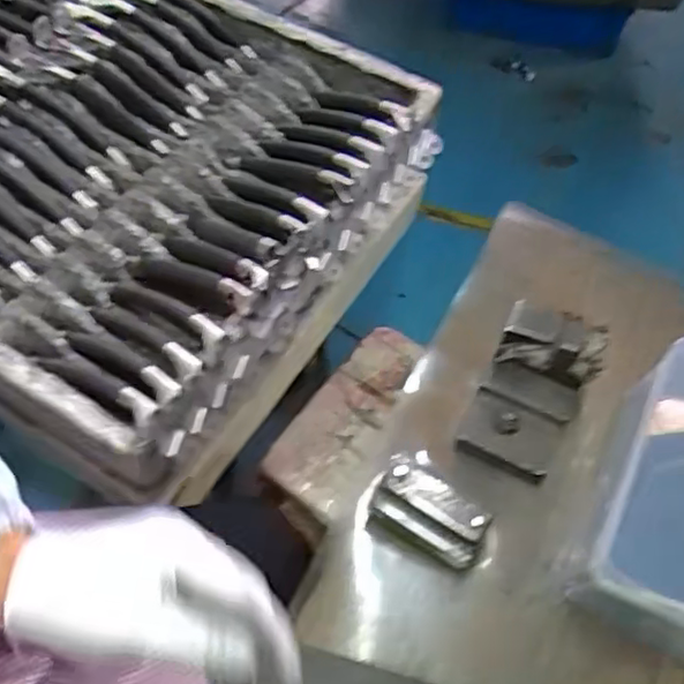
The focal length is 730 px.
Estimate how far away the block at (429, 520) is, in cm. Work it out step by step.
Edges: (377, 480), (484, 548)
True size ≈ 8.0 cm
Apparent size = √((484 − 377)² + (548 − 480)²) = 127 px
Depth = focal length × true size ÷ apparent size = 730 × 8.0 ÷ 127 = 46.0 cm
